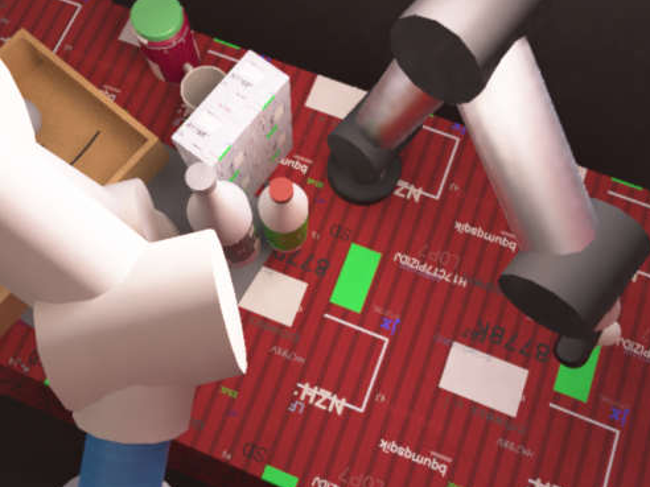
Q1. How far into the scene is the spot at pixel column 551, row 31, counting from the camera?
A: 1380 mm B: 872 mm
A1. B

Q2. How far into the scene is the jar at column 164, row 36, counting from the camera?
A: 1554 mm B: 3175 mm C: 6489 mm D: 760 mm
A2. D

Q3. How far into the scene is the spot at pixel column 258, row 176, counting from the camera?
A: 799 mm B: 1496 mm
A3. A

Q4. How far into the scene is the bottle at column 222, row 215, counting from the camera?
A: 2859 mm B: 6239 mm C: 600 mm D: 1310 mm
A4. C

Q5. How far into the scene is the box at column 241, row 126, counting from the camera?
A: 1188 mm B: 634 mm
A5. B

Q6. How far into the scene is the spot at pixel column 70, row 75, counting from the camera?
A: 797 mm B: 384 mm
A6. A

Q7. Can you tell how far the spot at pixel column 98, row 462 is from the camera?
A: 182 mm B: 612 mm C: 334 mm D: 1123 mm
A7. C

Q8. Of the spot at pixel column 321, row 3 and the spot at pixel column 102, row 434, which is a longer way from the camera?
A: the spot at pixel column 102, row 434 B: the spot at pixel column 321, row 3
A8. B

